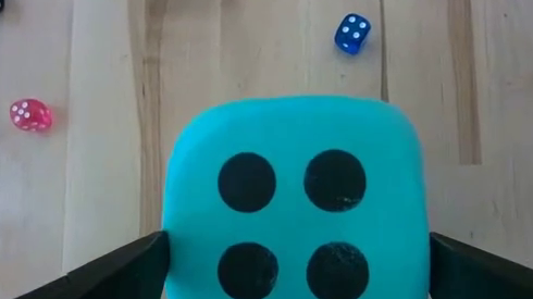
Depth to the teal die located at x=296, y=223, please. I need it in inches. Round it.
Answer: 4
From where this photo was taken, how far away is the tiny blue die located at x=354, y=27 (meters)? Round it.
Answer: 0.17
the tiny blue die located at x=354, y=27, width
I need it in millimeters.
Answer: 14
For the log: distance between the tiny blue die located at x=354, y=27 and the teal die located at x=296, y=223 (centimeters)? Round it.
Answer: 12
